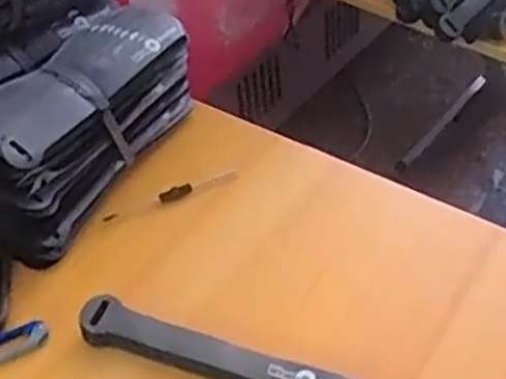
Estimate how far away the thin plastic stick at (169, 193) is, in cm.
59.2
